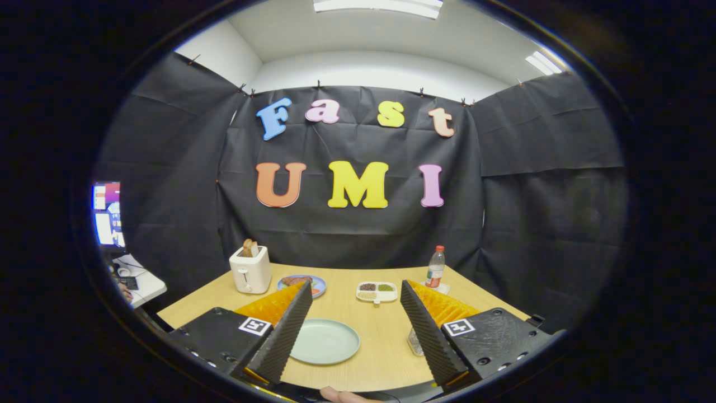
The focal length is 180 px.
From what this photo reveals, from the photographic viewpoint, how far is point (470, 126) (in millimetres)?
1043

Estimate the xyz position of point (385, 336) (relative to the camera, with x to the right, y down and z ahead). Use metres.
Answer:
(0.062, 0.416, 0.366)

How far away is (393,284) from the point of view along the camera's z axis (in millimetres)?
690

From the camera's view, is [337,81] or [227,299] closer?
[227,299]

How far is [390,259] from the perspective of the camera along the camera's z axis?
3.395ft

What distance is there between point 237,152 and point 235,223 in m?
0.513

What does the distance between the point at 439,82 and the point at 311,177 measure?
140.9 cm

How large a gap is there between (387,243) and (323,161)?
0.666 metres

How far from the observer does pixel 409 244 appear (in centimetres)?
104.6

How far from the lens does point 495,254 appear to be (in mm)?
856

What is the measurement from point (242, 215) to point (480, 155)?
162.8cm

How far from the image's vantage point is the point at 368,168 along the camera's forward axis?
1.029 metres

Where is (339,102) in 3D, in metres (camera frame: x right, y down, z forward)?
(-0.155, -0.781, 1.003)

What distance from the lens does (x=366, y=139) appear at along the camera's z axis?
1023 millimetres

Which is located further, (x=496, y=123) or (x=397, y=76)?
(x=397, y=76)

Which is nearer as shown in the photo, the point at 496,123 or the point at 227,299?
the point at 227,299

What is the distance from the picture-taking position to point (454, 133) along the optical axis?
41.52 inches
